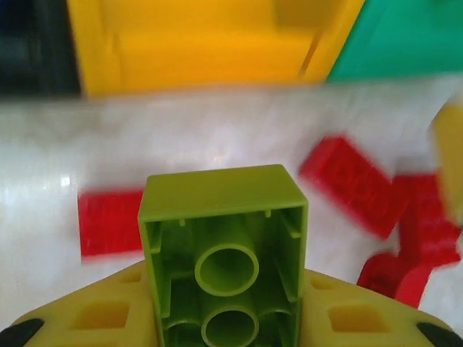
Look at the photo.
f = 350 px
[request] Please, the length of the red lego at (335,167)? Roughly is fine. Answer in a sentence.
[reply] Judging from the image, the red lego at (335,167) is about 66 millimetres long.
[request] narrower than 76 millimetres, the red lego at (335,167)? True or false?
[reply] true
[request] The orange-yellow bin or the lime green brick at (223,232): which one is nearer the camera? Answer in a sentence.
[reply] In this photo, of the orange-yellow bin and the lime green brick at (223,232), the one closer to the camera is the lime green brick.
